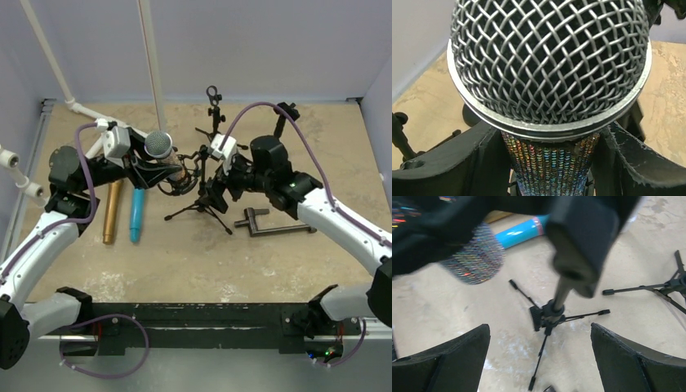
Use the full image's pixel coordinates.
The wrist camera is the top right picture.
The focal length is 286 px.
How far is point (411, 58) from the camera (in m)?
0.736
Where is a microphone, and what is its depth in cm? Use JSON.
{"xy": [549, 35], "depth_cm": 6.7}
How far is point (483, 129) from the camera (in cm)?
10.4
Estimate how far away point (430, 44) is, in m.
0.802
